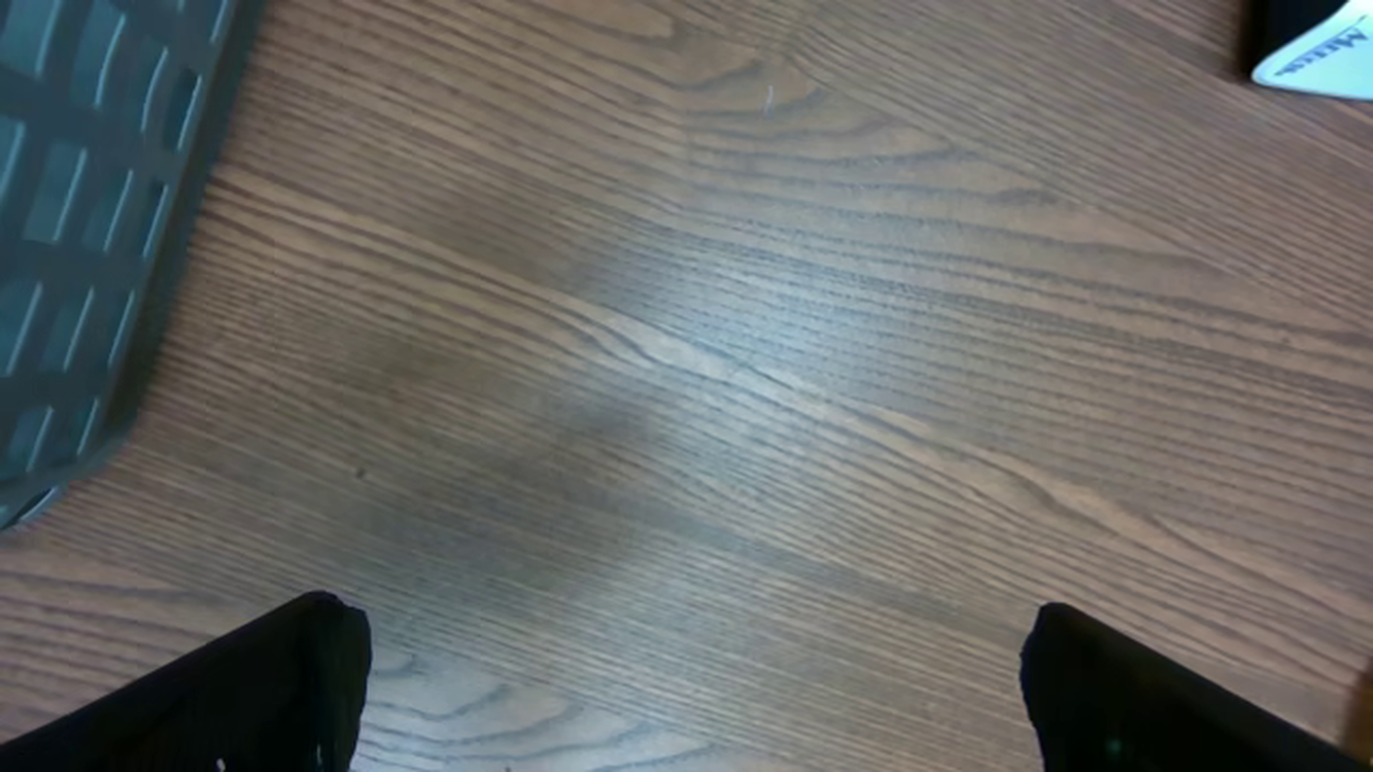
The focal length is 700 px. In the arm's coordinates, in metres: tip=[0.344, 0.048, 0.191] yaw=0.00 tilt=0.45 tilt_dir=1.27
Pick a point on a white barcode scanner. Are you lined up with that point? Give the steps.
White barcode scanner: at (1314, 31)
Where the gripper would land: (617, 455)
Gap right in the image: about 0.281 m
Gap up in the image: about 0.180 m
Image right, in the arm's axes = (cos(yaw), sin(yaw)) = (cos(0.00), sin(0.00)) = (1.000, 0.000)
Image up, in the arm's axes = (-sin(yaw), cos(yaw)) = (0.000, 1.000)
Move = gap right * image right + gap up * image up = 0.281 * (1.000, 0.000) + 0.180 * (0.000, 1.000) = (0.281, 0.180) m
New position = tip + move = (0.344, 0.048) + (0.281, 0.180) = (0.625, 0.228) m
Distance to move = sqrt(0.281^2 + 0.180^2) = 0.334 m
Lined up (within 0.02 m)? 0.334 >= 0.02, so no
